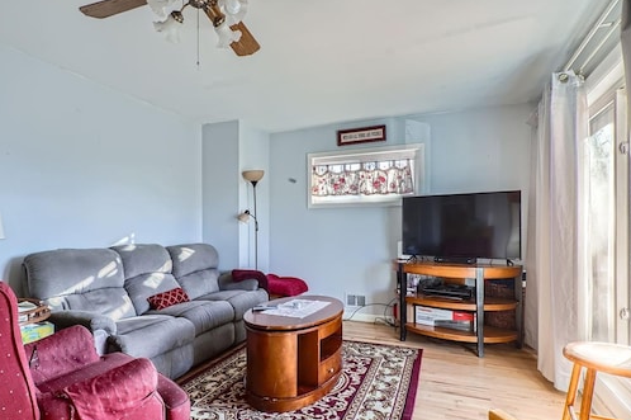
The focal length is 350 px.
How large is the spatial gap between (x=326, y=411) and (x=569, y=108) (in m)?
2.58

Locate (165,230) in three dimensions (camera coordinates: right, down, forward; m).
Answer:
(-1.72, 0.23, 3.80)

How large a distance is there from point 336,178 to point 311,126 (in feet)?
2.45

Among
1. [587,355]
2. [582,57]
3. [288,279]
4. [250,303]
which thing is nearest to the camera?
[587,355]

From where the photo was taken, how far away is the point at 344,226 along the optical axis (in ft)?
14.5

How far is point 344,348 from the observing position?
10.6 feet

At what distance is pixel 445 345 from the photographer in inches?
135

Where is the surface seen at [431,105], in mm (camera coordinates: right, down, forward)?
(1208, -1095, 3871)

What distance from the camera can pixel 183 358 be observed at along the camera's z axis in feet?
8.19

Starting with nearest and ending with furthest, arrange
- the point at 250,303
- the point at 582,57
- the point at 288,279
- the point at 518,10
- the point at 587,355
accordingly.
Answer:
the point at 587,355
the point at 518,10
the point at 582,57
the point at 250,303
the point at 288,279

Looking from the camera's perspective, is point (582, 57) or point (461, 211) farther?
point (461, 211)

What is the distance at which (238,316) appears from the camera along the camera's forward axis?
3188mm

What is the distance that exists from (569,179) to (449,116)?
1.77m

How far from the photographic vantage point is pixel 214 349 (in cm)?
286

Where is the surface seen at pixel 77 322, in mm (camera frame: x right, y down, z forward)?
(-1471, 698, 1998)

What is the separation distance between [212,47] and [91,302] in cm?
208

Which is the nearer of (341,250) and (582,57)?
(582,57)

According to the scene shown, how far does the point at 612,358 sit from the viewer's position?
1542 millimetres

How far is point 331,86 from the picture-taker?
127 inches

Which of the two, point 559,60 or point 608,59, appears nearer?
point 608,59

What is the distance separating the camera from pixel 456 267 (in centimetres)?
329

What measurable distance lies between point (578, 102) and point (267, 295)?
3.07m

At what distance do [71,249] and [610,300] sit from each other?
12.7 ft
